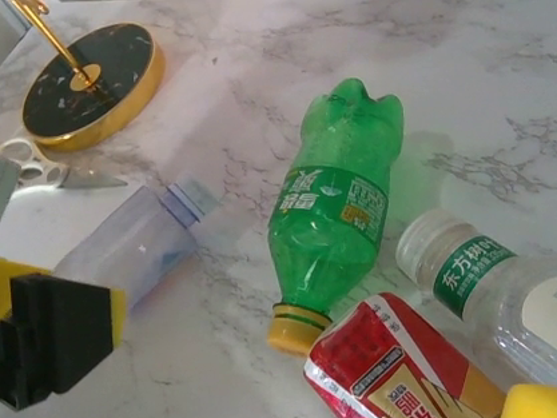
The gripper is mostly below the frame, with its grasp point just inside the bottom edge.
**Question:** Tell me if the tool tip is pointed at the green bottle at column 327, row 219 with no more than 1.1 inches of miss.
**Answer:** No

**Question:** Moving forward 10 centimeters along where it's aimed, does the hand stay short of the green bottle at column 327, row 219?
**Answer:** Yes

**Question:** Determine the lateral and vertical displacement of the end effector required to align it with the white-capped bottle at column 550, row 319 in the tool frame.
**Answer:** The gripper should go 11.7 centimeters right and 5.1 centimeters down.

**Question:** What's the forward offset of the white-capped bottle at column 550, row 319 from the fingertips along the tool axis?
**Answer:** Something like 9.5 centimeters.

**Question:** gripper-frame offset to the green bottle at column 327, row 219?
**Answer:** The fingertips will meet the green bottle at column 327, row 219 after a gripper-frame move of 4.2 centimeters right, 4.6 centimeters down and 17.2 centimeters forward.

